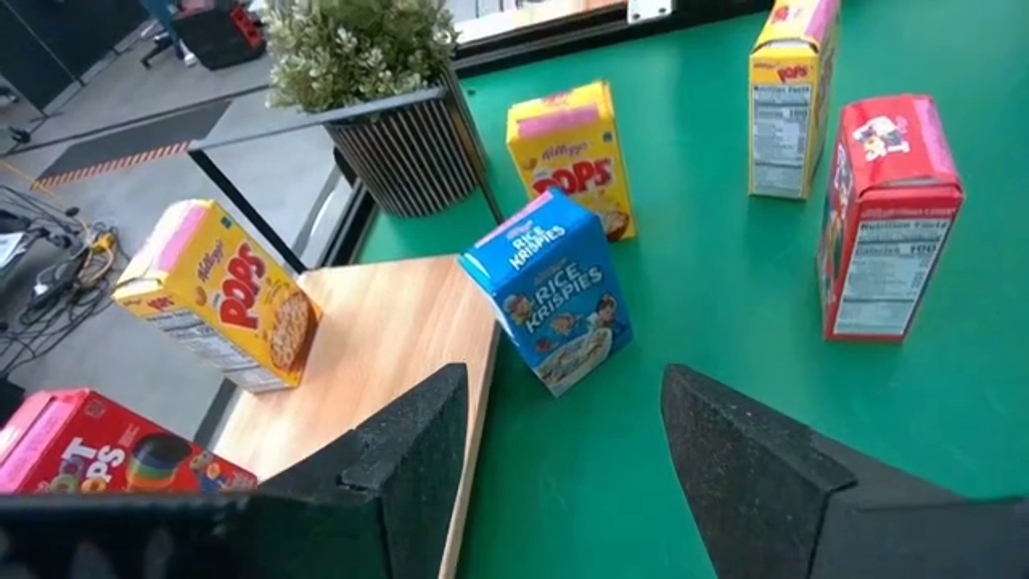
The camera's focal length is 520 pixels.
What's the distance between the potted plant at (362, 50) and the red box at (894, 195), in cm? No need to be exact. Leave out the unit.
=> 37
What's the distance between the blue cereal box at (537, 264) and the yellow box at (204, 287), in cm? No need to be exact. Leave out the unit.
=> 20
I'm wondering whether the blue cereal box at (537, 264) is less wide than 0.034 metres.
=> Nope
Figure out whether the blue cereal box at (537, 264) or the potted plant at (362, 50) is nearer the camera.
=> blue cereal box
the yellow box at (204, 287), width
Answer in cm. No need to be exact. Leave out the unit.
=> 8
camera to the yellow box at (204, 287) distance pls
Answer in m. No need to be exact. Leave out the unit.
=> 0.31
